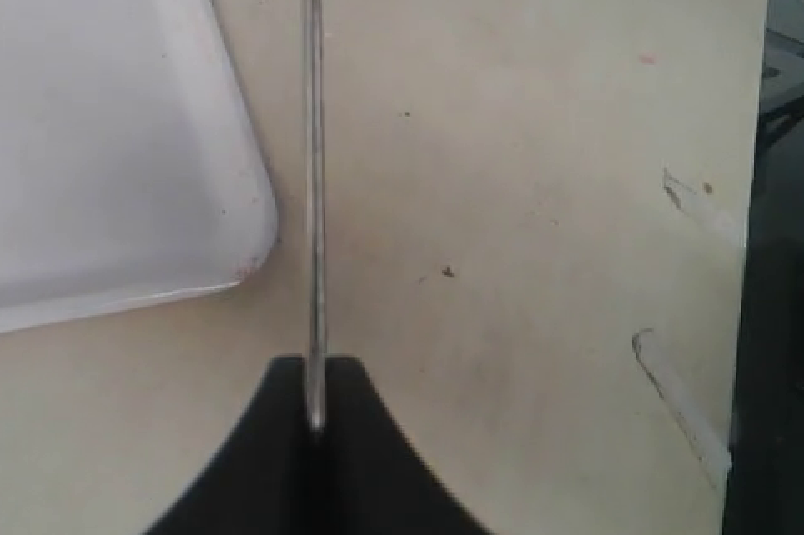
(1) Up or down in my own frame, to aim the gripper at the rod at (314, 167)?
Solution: Down.
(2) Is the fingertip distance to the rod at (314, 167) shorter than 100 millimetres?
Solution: No.
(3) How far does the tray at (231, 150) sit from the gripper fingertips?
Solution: 179 millimetres.
